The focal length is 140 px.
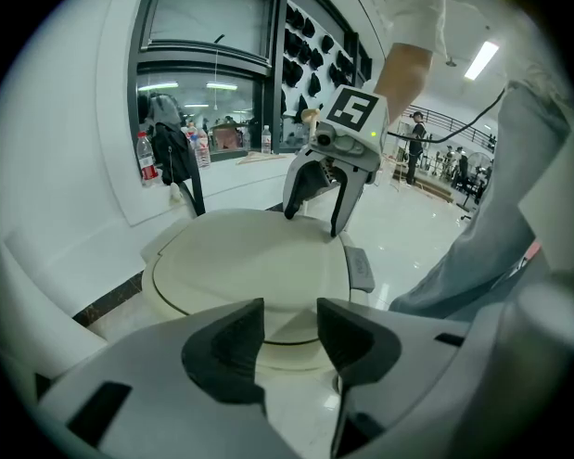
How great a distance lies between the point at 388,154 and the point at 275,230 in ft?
10.999

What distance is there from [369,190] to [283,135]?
140.3 cm

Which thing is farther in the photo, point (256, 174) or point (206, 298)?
point (256, 174)

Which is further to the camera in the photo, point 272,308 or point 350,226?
point 350,226

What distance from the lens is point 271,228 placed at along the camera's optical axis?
0.170 metres

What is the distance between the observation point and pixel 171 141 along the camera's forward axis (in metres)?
0.378

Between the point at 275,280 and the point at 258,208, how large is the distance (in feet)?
2.556

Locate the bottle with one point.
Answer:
(145, 159)

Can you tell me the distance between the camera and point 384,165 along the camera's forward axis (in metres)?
2.266

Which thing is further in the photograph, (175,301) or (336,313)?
(175,301)

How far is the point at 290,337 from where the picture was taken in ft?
0.310

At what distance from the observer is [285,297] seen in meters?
0.114

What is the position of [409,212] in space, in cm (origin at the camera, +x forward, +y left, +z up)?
(134.6, -146.0, 19.9)

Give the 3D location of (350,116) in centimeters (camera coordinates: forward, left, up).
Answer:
(13.3, -7.7, 13.7)

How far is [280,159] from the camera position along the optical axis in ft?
3.121

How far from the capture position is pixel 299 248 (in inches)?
5.80

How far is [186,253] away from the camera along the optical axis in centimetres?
13.7

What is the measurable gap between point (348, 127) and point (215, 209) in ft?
2.143
